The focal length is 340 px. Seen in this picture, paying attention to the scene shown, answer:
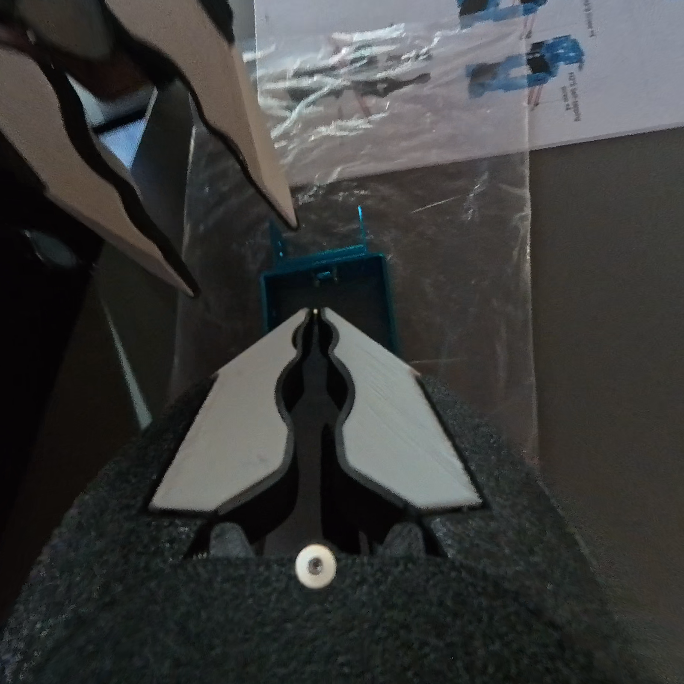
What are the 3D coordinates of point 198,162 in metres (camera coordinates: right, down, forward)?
(-0.083, -0.103, 0.194)

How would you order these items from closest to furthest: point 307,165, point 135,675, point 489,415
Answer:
point 135,675 → point 489,415 → point 307,165

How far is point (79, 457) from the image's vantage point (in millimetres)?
180

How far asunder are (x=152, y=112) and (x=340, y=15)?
0.397ft

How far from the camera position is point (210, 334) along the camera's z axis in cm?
18.0

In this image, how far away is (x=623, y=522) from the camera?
148mm

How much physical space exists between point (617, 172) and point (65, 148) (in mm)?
229

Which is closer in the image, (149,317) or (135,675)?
(135,675)

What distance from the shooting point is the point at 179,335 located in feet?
0.598

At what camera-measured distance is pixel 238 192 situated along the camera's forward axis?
0.189 meters

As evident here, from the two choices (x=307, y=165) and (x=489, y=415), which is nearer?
(x=489, y=415)

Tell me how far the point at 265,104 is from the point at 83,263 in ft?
0.456

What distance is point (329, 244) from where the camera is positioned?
0.178 metres

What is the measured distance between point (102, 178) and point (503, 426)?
19.2 centimetres

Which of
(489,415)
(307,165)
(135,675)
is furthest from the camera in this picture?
(307,165)

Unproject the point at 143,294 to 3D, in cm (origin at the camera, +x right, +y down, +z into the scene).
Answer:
(-11.3, -2.7, 18.8)

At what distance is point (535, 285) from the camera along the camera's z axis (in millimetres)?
165

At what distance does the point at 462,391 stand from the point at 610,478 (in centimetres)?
6.7

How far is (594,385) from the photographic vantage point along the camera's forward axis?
0.512 ft

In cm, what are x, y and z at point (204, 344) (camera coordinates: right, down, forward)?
(-7.4, 0.1, 18.0)

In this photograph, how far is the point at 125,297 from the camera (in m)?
0.189

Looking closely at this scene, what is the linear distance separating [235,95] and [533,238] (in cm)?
14.1
